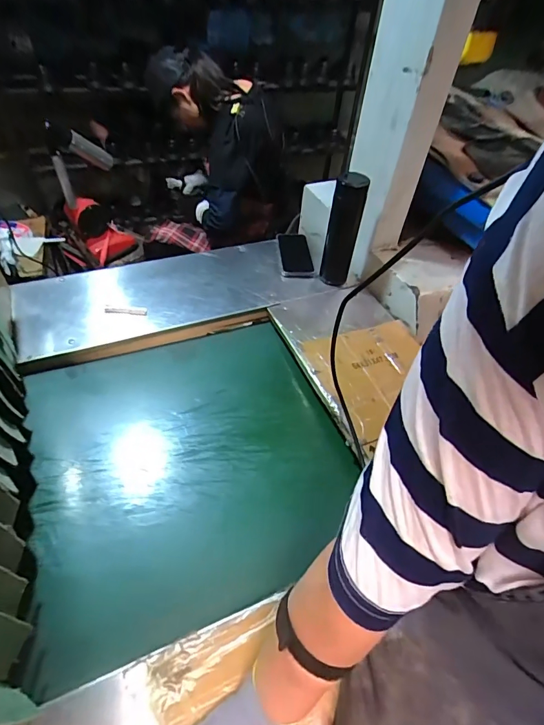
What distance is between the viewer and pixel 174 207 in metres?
2.394

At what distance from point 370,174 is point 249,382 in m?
0.470

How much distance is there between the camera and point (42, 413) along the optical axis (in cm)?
69.9

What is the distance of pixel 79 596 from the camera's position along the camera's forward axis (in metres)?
0.532

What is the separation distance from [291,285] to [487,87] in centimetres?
71.9

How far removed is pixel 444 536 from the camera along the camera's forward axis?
8.90 inches

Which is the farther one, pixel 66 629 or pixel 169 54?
pixel 169 54

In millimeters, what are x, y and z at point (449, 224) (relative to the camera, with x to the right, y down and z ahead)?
(353, -274, 813)

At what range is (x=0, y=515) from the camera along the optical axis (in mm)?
458

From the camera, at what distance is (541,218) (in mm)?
154

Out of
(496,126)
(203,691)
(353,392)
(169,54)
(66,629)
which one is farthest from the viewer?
(169,54)

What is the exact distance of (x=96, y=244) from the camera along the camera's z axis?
1.692 meters

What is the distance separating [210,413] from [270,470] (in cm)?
15.3

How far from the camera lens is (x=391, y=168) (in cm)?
78.3

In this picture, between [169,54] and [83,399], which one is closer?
[83,399]

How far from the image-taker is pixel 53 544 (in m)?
0.557

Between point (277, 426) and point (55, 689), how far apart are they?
443 mm

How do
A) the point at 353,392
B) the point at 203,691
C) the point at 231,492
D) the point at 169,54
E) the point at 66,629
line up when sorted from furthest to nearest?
the point at 169,54
the point at 353,392
the point at 231,492
the point at 66,629
the point at 203,691

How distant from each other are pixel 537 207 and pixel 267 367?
0.668 m

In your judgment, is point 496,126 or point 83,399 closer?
point 83,399

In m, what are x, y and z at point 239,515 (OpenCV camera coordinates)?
(-0.049, 0.228, 0.610)

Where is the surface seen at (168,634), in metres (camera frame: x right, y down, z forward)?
(-0.131, 0.346, 0.522)

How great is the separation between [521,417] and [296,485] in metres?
0.496
